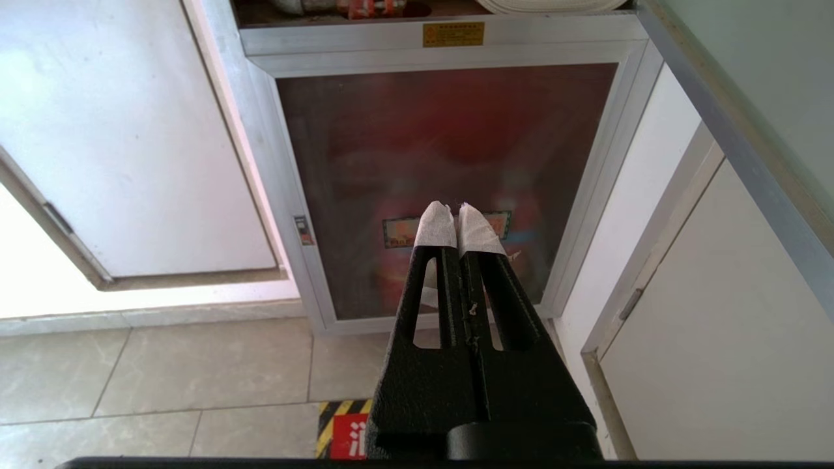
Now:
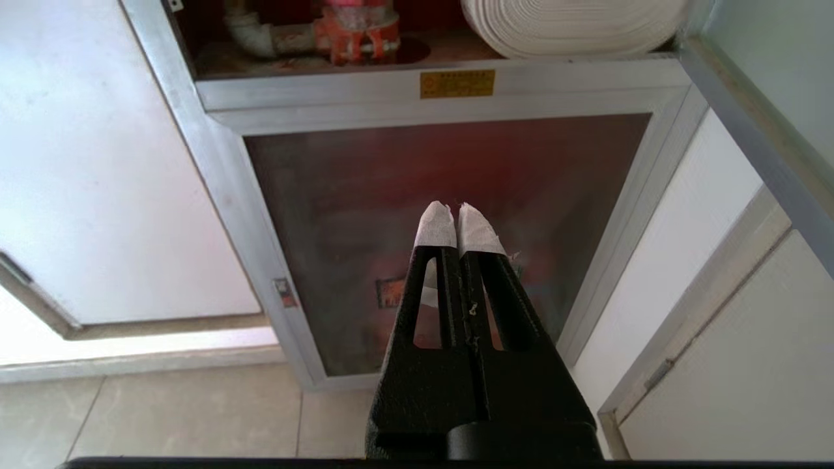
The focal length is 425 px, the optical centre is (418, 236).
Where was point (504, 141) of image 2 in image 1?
[494, 87]
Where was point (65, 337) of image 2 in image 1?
[98, 288]
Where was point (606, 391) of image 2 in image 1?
[588, 328]
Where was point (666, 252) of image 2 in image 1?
[635, 190]
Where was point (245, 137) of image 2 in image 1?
[277, 79]
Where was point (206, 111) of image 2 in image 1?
[246, 55]
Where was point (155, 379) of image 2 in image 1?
[177, 331]
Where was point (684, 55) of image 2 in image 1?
[641, 11]
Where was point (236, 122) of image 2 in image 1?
[271, 65]
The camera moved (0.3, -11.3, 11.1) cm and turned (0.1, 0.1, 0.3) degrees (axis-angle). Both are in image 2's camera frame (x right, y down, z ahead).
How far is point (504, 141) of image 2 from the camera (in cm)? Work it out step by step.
Match in image 1: (494, 87)
Lens distortion: small
Without the rotation = (494, 87) rotated by (-0.1, -0.1, -0.3) degrees = (492, 87)
Shift in y = 87 − 141 = -54 px
Pixels from centre = 87 − 236 = -149 px
Depth = (focal length × move down − pixels from centre × move ahead) / shift = (425 × (-11.3) − (-149) × 11.1) / (-54) = (-4802.5 − (-1653.9)) / (-54) = -3148.6 / (-54) = 58.3 cm
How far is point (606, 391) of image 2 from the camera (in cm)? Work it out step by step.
Match in image 1: (588, 328)
Lens distortion: small
Without the rotation = (588, 328) rotated by (-0.1, -0.1, -0.3) degrees = (588, 328)
Shift in y = 328 − 391 = -63 px
Pixels from centre = 328 − 236 = 92 px
Depth = (focal length × move down − pixels from centre × move ahead) / shift = (425 × (-11.3) − 92 × 11.1) / (-63) = (-4802.5 − 1021.2) / (-63) = -5823.7 / (-63) = 92.4 cm
